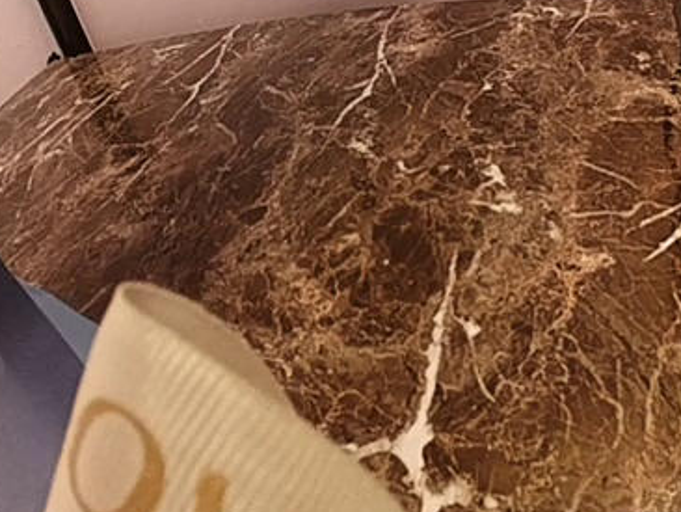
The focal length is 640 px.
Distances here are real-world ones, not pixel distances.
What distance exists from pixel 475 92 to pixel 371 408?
9.24 inches

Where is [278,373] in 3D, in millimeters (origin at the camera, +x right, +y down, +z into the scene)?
(-27, 50, 269)

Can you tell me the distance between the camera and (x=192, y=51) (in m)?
0.593

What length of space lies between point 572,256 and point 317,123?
208mm

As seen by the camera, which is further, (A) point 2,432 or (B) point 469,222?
(B) point 469,222

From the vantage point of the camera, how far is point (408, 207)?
32.6 centimetres

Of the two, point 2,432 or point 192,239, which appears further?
point 192,239

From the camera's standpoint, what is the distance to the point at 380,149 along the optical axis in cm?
37.3

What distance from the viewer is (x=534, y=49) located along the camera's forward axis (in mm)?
419

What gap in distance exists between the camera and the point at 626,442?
19.9cm

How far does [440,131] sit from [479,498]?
230 mm

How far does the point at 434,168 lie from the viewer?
1.132 feet

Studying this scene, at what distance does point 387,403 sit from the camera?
242 mm

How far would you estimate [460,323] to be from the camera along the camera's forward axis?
26.1 centimetres

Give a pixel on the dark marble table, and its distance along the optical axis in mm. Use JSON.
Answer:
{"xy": [423, 129], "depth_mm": 378}

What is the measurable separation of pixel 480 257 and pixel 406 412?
85 millimetres

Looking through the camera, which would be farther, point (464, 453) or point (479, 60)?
point (479, 60)

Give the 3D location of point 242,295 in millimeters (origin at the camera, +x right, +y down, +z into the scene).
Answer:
(-48, 19, 313)
